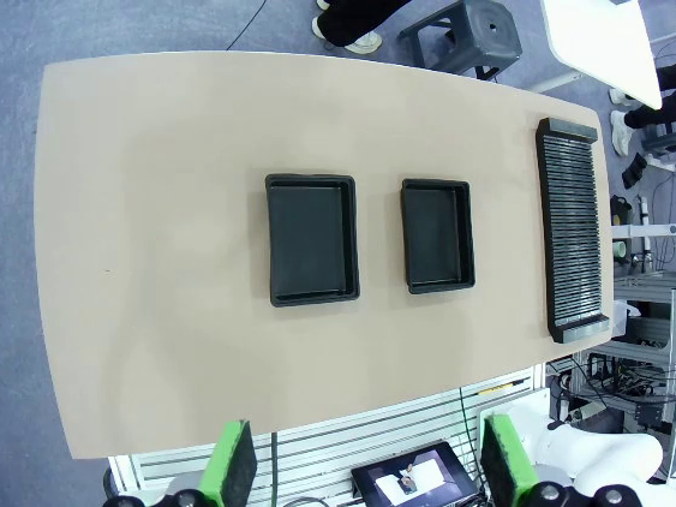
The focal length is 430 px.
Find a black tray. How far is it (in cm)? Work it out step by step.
Position in the image: (312, 209)
Endpoints: (309, 175), (314, 301)
Size in the image = √((314 - 309)² + (301 - 175)²) = 126 px
Physical size ≈ 18.8 cm
Depth = focal length × physical size / size in the image = 430 × 18.8 / 126 = 64.2 cm
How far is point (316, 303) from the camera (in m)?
0.635
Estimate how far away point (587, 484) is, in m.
0.709
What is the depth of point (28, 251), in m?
1.109
